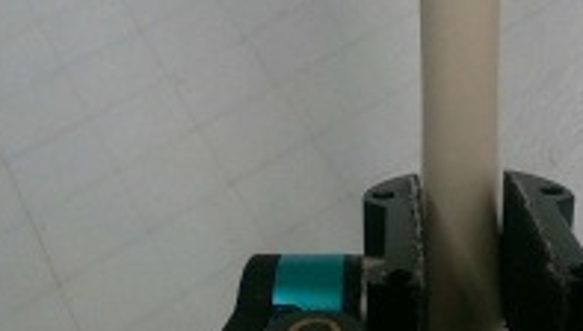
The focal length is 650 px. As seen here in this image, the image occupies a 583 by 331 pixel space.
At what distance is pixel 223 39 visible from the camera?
0.191 metres

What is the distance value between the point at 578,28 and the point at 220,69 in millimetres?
101

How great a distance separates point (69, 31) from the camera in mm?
202

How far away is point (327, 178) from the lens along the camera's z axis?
0.166 meters

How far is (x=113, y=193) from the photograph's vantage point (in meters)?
0.175

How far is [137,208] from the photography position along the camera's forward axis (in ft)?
0.562

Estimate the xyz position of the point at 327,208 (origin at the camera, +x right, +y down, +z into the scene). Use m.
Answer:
(0.009, 0.011, 0.162)

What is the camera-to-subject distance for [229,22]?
194mm

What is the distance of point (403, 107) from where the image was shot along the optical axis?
171 millimetres

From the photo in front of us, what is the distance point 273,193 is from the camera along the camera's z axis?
0.546 ft

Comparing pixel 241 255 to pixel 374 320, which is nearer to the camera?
pixel 374 320

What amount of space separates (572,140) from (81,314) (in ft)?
0.424

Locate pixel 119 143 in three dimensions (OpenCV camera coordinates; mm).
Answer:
(-45, -6, 181)

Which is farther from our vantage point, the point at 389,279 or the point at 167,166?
the point at 167,166

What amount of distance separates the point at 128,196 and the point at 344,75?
6.5 centimetres

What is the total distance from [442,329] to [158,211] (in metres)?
0.092

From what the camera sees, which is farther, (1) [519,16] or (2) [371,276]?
(1) [519,16]
